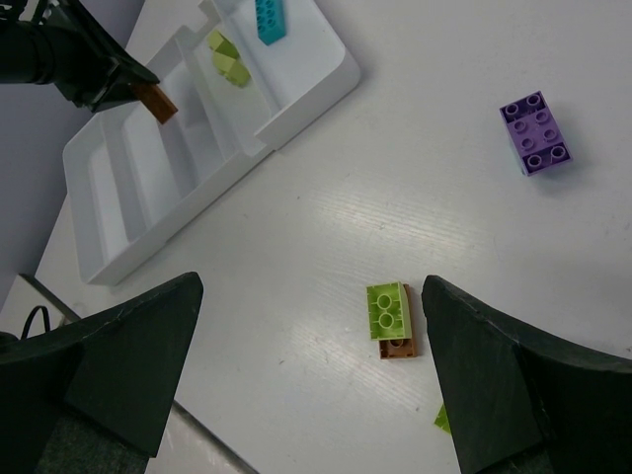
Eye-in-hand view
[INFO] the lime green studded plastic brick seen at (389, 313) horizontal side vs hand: right
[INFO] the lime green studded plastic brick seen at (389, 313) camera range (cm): 32.7
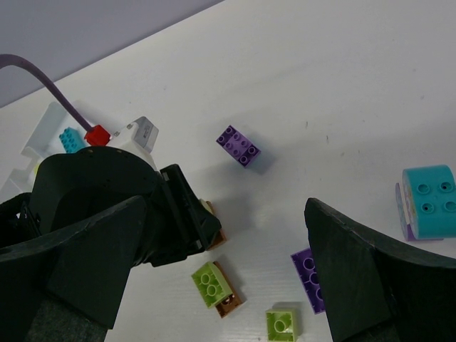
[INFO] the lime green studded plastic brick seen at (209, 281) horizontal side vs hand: left
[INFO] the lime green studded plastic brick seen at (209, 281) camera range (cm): 35.1
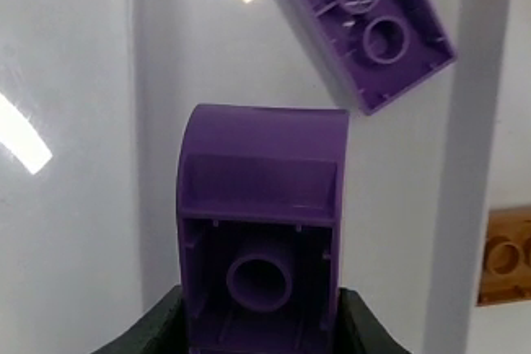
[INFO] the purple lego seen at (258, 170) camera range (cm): 11.3
